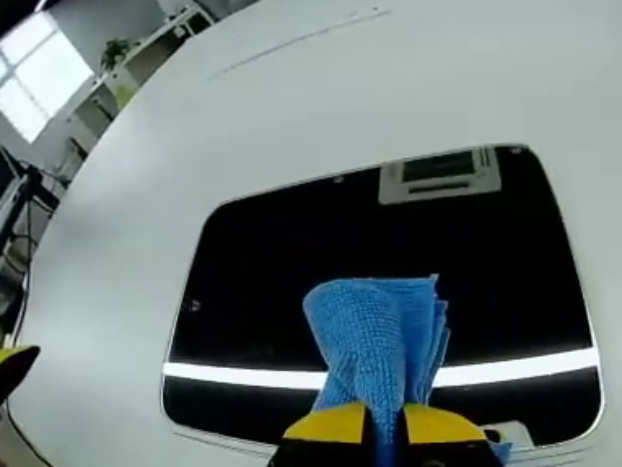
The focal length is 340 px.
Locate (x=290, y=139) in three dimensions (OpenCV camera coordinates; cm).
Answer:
(-1.9, -8.0, 28.3)

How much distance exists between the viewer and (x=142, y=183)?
0.384m

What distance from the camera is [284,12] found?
2.072ft

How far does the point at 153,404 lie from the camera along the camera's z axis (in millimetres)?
190

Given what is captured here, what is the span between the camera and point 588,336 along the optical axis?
100 mm

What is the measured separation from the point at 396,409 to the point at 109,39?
5.521 meters

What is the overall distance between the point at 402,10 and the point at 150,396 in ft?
1.664

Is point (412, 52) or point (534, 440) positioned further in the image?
point (412, 52)

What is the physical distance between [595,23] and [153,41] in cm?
422.3

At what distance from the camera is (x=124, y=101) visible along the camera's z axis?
3370 mm

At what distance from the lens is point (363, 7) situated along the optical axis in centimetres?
44.6

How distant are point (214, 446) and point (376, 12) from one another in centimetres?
52.1

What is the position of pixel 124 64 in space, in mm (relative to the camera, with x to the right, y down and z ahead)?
(-2106, -1844, 3024)

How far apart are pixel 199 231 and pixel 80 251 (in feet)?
0.820

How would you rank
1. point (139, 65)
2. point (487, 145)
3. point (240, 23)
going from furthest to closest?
point (139, 65) > point (240, 23) > point (487, 145)

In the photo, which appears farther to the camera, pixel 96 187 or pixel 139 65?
pixel 139 65

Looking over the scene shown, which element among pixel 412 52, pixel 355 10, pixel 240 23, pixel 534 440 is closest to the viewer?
pixel 534 440

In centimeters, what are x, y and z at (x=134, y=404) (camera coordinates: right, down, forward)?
(-13.0, 11.6, 19.8)

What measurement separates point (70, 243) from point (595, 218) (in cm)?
58.4

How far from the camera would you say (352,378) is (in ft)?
0.351

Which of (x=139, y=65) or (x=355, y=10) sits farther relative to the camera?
(x=139, y=65)

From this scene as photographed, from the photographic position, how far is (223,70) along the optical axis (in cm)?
50.7

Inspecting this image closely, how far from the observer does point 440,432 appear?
0.258 ft
